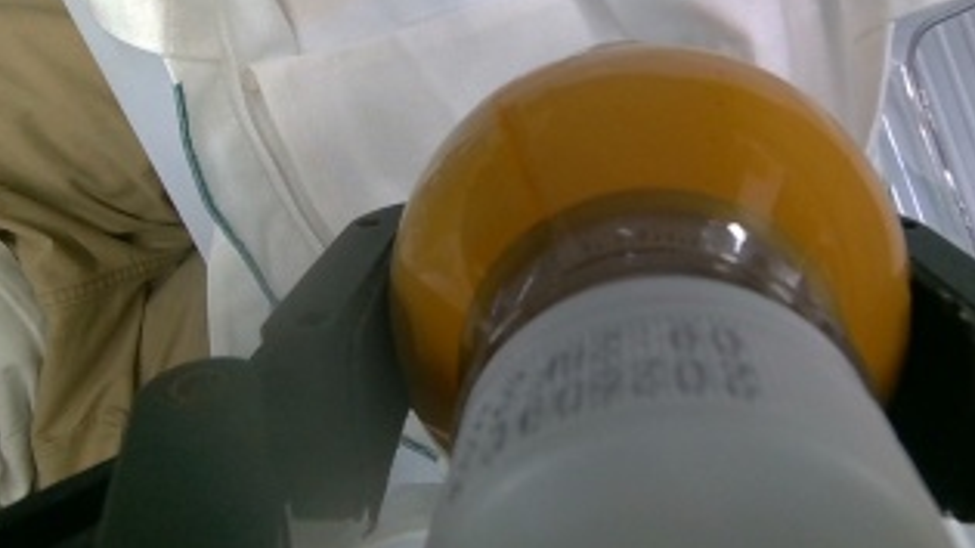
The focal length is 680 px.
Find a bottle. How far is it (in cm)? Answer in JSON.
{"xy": [648, 261], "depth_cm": 7.1}
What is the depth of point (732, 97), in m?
0.080
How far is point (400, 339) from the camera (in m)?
0.088
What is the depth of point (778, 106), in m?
0.081
